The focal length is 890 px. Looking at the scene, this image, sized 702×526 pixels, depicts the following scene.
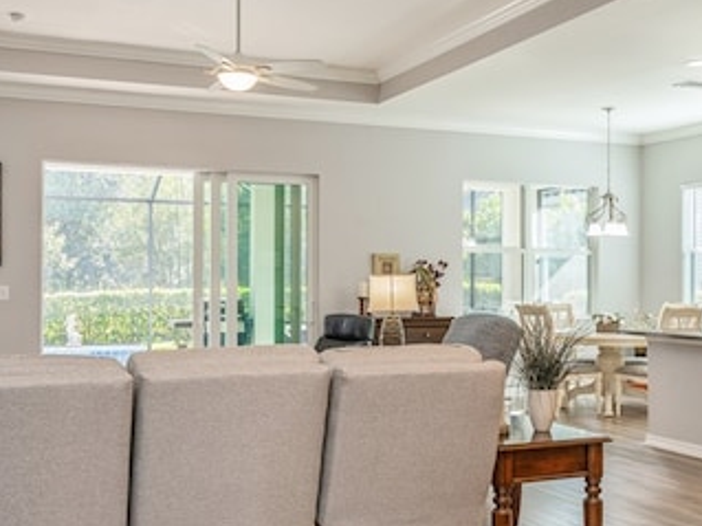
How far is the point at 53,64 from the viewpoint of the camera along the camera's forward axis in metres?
6.96

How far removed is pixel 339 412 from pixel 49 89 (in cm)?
534

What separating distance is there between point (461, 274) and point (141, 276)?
3.10m

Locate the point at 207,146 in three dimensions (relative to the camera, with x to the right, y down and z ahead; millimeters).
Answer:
(-1254, -1021, 7881)

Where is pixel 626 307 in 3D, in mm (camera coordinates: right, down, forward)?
(2992, 481, 9664)

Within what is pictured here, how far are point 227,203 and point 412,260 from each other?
189 centimetres

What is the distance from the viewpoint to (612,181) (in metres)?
9.64

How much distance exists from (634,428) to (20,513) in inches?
229

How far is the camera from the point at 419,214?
342 inches

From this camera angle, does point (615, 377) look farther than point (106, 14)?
Yes

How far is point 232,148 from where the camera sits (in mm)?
7968

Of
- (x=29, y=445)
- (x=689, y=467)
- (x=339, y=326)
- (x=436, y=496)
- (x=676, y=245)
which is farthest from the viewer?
(x=676, y=245)

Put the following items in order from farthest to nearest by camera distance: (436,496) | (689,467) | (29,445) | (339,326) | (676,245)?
(676,245) > (339,326) > (689,467) > (436,496) > (29,445)

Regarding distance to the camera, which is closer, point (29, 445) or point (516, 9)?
point (29, 445)

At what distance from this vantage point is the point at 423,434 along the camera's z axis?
9.97 feet

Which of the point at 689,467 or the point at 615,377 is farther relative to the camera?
the point at 615,377

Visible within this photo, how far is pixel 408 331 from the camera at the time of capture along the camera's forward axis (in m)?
7.79

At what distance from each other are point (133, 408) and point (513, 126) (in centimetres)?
698

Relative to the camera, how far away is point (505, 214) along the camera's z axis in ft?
30.5

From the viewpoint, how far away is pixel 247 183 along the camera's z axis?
318 inches

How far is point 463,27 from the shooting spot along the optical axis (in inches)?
250

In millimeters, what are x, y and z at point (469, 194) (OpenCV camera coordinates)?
(1215, -694, 9115)

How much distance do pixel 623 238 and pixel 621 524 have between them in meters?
5.76
